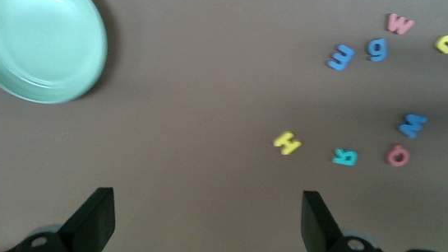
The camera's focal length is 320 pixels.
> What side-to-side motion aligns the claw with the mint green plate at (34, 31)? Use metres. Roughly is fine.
left: 0.28 metres
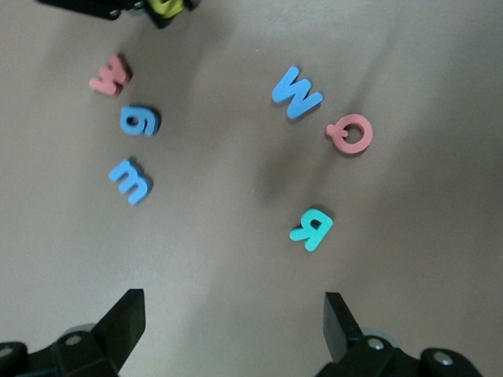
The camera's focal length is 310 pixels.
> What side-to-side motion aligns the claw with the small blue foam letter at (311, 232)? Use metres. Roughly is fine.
right: 0.06 metres
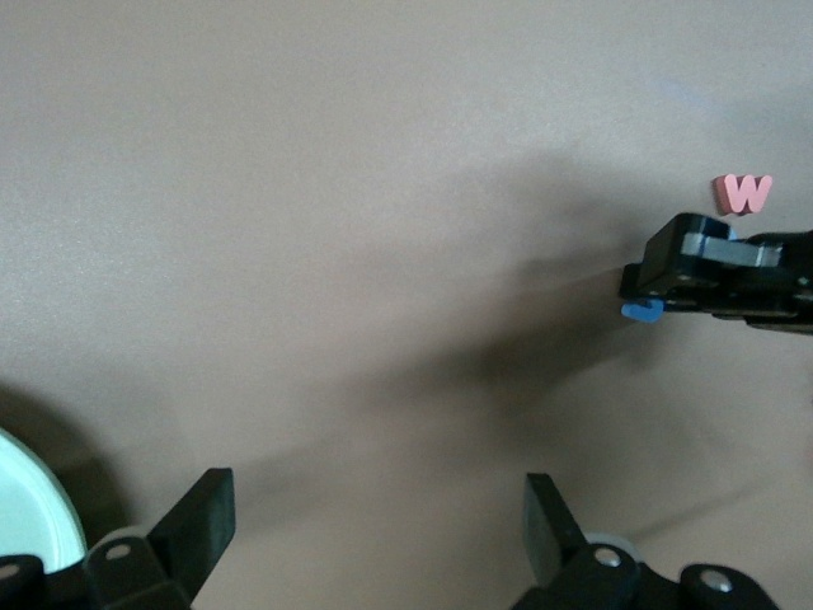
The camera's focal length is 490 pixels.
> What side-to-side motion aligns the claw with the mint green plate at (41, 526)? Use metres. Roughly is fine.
left: 0.18 metres
